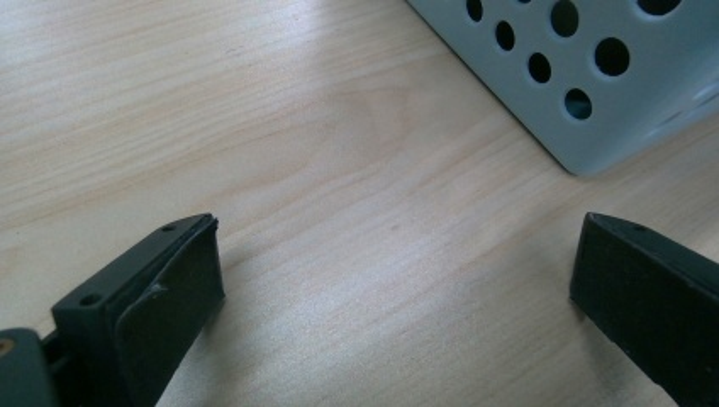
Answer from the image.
In this photo, of the spot at pixel (317, 275) and the spot at pixel (518, 128), the more distant one is the spot at pixel (518, 128).
Relative to the camera, the spot at pixel (231, 367) sits at a depth of 9 centimeters.
The photo places the spot at pixel (458, 260) at a depth of 10 centimeters.
Seen from the camera, the spot at pixel (662, 128) lies further off than the spot at pixel (667, 263) by about 3 centimeters.
Seen from the camera, the spot at pixel (370, 197) lies at a depth of 11 centimeters.
